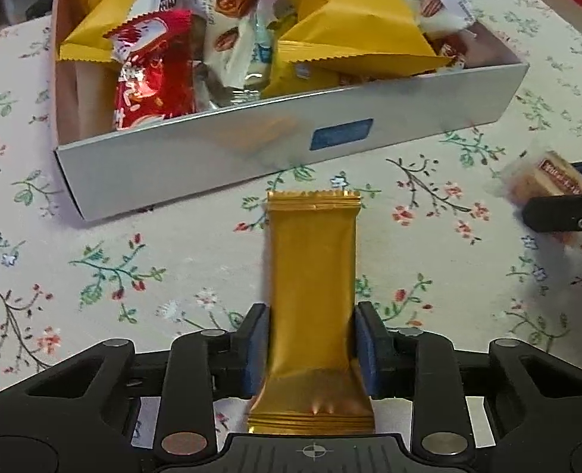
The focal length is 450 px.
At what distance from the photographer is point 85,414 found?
0.066 meters

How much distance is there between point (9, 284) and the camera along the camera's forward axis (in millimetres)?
169

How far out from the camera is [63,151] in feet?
0.485

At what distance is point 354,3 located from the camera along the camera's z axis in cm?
16.7

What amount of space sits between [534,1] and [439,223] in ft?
1.263

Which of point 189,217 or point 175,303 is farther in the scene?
point 189,217

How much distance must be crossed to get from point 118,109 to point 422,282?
14.9cm

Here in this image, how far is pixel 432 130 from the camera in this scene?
0.234 metres

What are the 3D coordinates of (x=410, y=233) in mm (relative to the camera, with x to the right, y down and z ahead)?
(54, -1, 199)

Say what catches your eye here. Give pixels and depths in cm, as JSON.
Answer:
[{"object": "long gold foil snack bar", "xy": [312, 272], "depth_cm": 15.0}, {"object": "full grey cardboard snack box", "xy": [291, 144], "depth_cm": 19.8}]

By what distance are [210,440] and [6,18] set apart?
1.136m

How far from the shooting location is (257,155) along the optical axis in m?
0.194

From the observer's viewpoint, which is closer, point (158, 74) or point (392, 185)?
point (158, 74)

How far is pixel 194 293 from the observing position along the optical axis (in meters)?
0.177

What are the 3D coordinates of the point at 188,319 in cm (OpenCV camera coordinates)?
(-4.1, 3.3, 17.1)

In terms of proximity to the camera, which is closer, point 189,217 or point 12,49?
point 189,217

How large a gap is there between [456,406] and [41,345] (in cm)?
15.7

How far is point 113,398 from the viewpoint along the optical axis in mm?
77
